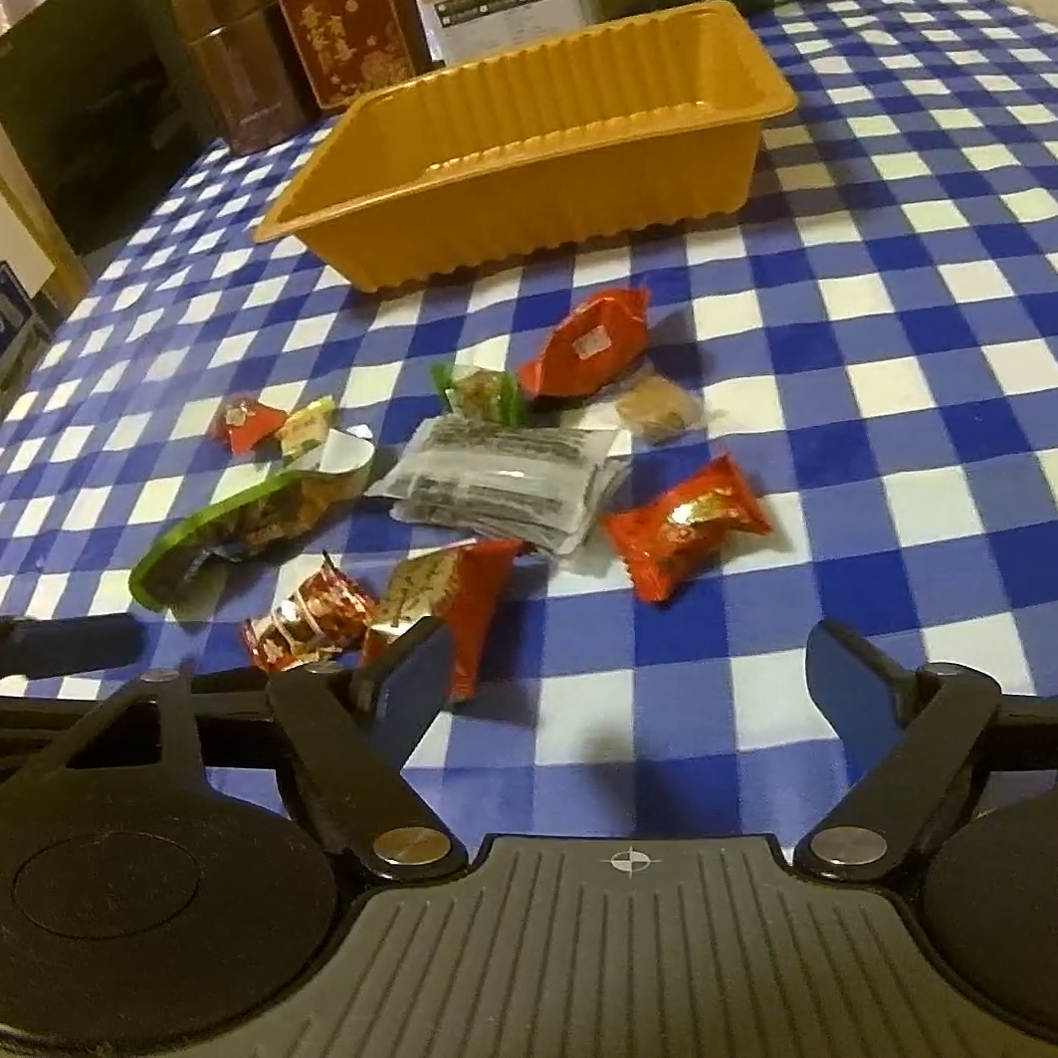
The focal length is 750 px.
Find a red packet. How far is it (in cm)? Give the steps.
Position in the image: (600, 336)
Edges: (528, 396), (648, 301)
Span in the image = √((648 - 528)² + (396 - 301)²) = 153 px
Real span ≈ 5.6 cm
Distance = focal length × real span / span in the image = 750 × 5.6 / 153 = 27.5 cm
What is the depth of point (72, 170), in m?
0.79
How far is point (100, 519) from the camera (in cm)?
30.8
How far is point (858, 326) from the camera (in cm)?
28.9
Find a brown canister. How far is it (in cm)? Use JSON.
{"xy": [230, 22], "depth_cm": 55.1}
